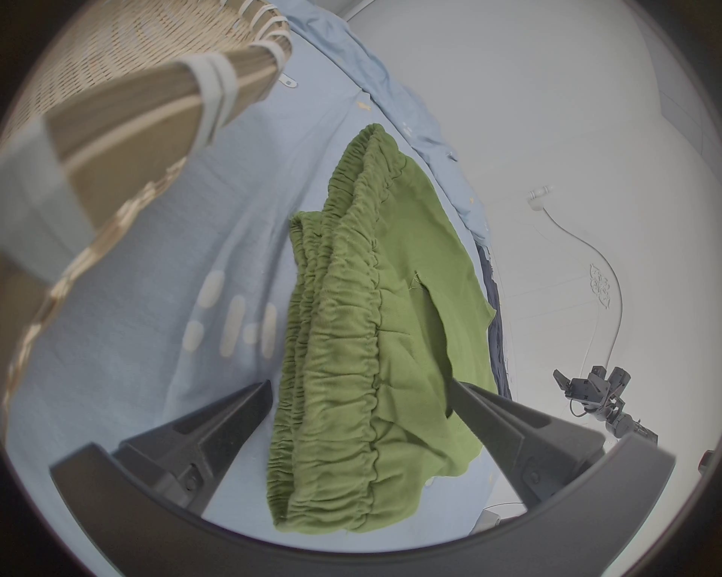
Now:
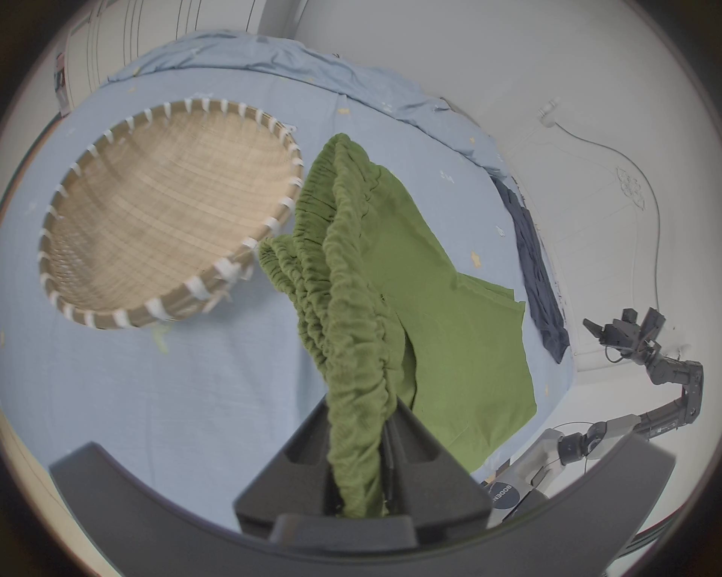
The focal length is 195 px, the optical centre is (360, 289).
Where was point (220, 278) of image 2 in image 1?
moved
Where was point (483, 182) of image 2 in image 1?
[470, 243]
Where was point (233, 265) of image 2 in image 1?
moved
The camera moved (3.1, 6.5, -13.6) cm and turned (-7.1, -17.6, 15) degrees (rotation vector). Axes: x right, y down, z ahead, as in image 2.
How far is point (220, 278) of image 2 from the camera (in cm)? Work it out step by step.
Same point in image 1: it moved, so can't triangulate
Estimated depth ≈ 11.0 cm
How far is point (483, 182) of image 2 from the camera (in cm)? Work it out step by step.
Same point in image 1: (470, 243)
Lens distortion: too large to triangulate
Estimated depth ≈ 57.4 cm
